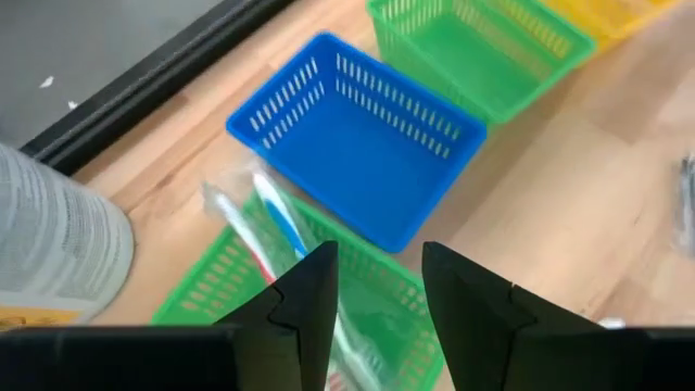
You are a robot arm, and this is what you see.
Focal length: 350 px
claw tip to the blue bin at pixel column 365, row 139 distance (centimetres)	20.3
